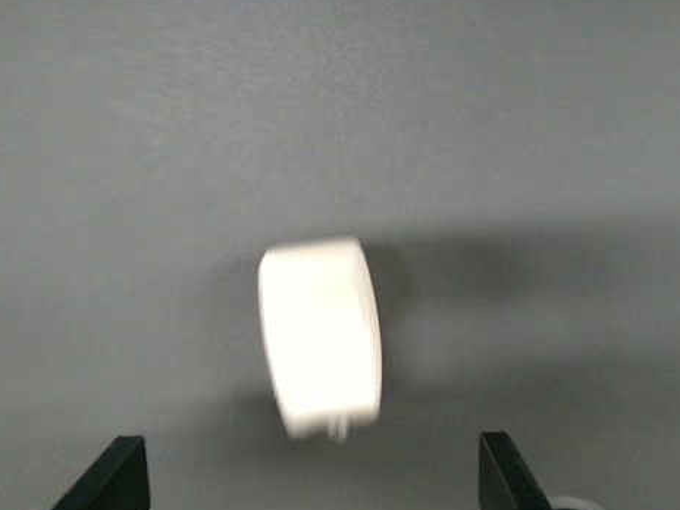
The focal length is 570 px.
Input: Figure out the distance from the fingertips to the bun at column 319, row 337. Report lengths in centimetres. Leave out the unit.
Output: 4.0
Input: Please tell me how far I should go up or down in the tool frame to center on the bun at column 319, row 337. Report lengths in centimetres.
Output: up: 3.5
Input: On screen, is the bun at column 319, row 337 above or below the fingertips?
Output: above
